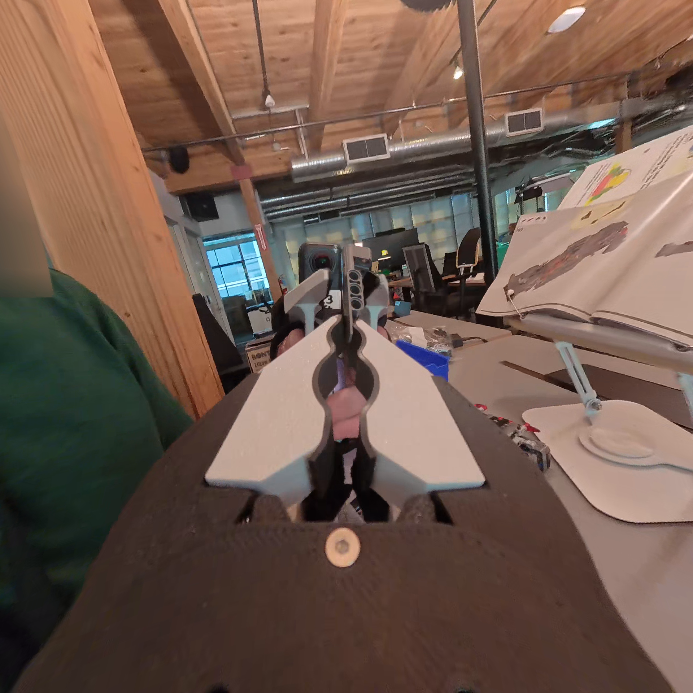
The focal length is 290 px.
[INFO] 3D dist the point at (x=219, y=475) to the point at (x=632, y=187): 58.4 centimeters.
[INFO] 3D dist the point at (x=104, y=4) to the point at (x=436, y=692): 400.1 centimeters.
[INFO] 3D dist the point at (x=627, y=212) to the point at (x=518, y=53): 504.7 centimeters.
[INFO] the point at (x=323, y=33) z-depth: 269.2 centimeters.
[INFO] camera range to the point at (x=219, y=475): 6.4 centimeters.
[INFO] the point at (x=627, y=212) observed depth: 35.5 centimeters.
